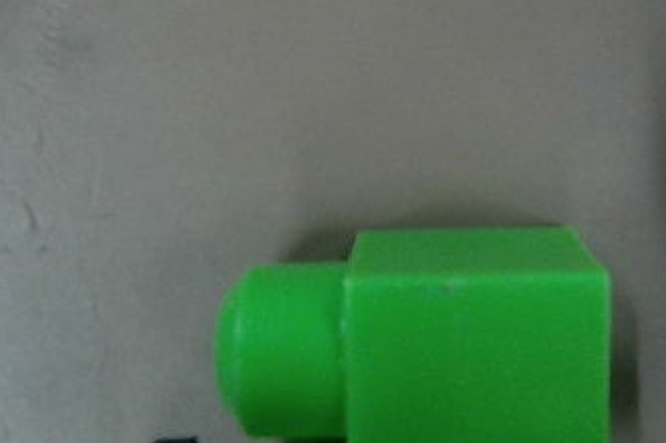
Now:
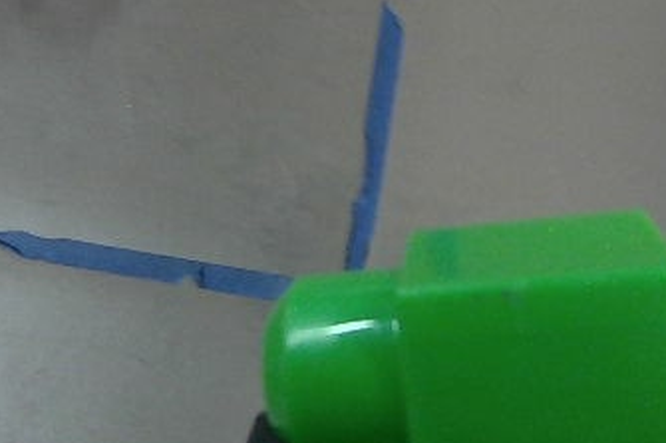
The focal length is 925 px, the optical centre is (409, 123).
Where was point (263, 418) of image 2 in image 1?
on the gripper
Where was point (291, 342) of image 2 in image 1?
moved
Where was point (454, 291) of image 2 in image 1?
moved
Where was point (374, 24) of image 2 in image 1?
out of view
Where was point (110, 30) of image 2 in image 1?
out of view
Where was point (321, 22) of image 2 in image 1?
out of view
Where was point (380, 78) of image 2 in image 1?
out of view
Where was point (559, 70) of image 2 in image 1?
out of view
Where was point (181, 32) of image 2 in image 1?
out of view
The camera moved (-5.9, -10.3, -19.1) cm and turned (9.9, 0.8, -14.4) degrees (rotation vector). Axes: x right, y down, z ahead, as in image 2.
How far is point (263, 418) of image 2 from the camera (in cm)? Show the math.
Match in image 1: it moves with the camera, so can't triangulate
Depth by eye: about 15.0 cm
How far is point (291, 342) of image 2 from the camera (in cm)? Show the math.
Match in image 1: it moved, so can't triangulate
Depth by eye: about 13.3 cm
